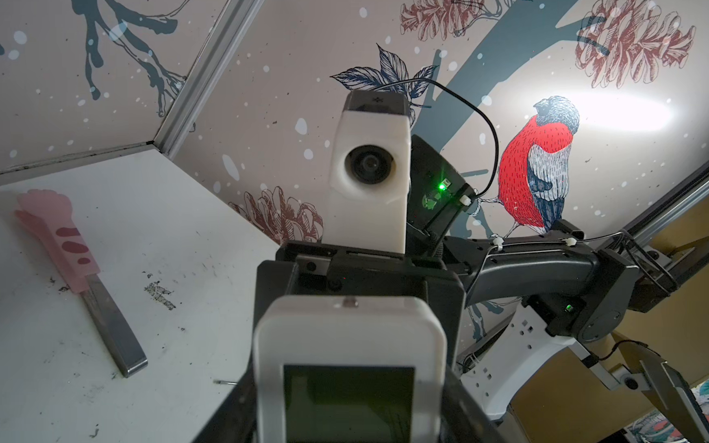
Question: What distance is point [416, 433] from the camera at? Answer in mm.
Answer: 82 mm.

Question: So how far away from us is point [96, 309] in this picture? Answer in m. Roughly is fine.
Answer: 0.29 m.

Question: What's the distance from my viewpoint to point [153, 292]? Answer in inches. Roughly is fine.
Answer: 14 in.

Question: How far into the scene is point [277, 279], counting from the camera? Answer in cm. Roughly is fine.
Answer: 13 cm.

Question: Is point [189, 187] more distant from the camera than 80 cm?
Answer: No.

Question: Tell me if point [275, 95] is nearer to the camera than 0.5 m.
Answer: No.

